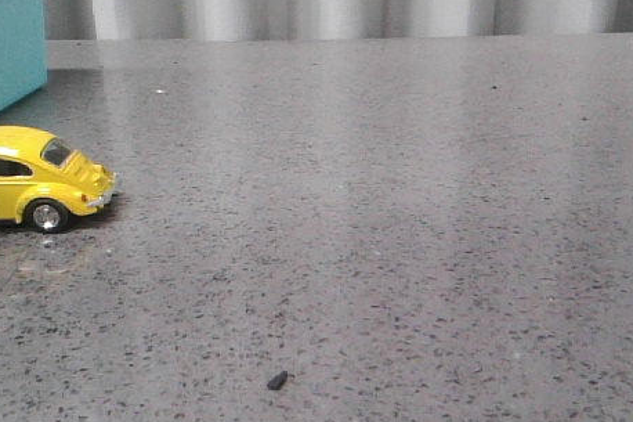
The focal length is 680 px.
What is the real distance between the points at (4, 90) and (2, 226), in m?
0.208
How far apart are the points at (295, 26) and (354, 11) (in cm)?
10.8
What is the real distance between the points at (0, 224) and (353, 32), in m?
0.492
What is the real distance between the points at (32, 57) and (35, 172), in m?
0.252
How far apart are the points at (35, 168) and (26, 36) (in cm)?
25.1
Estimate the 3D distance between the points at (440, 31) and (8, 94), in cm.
43.8
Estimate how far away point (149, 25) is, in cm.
74.9
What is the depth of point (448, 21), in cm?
71.3
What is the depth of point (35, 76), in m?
0.523
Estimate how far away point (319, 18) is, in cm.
73.0
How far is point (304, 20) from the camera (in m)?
0.793
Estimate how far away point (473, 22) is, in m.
0.720
